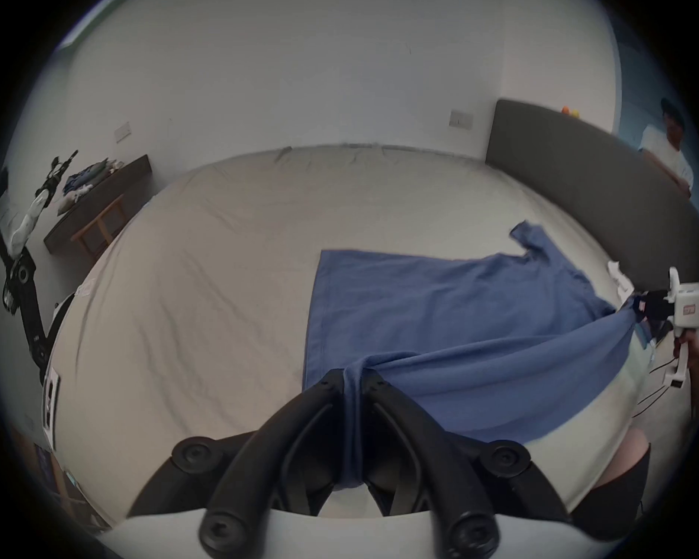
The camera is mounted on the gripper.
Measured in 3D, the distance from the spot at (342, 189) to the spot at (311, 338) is 44.3 cm.
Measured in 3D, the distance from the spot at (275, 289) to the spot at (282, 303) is 3.1 cm.
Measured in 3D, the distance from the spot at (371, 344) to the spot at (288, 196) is 45.2 cm.
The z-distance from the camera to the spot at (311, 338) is 24.2 cm.
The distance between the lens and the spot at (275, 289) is 29.6 cm.
